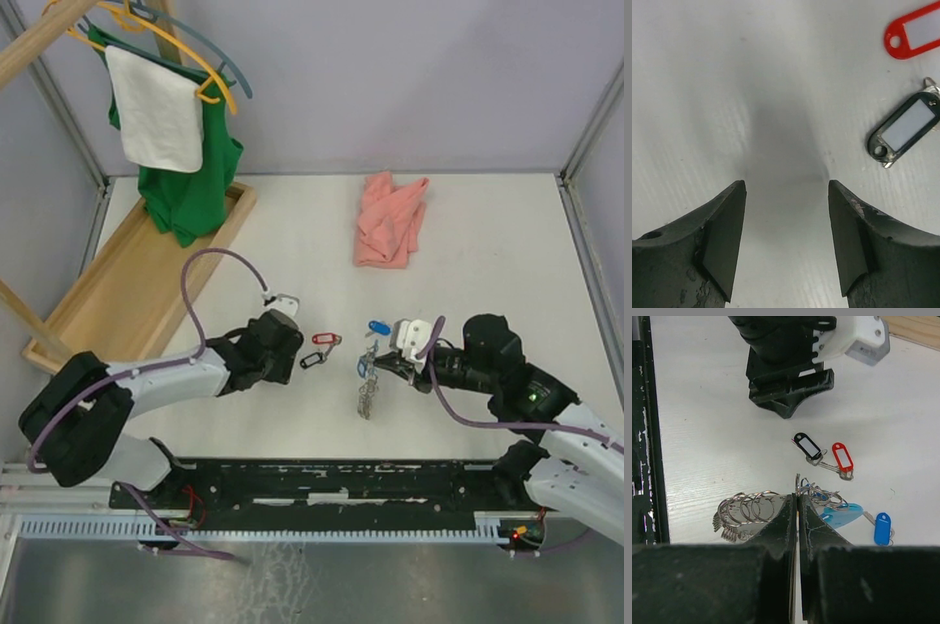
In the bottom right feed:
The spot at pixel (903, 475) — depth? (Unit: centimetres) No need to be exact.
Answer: around 37 centimetres
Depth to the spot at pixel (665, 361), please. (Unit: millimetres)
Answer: around 378 millimetres
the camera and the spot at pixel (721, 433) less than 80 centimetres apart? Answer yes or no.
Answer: yes
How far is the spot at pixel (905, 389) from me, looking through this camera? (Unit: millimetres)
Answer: around 439 millimetres
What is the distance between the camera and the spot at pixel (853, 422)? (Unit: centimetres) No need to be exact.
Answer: around 39 centimetres
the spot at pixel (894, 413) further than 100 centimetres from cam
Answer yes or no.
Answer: no
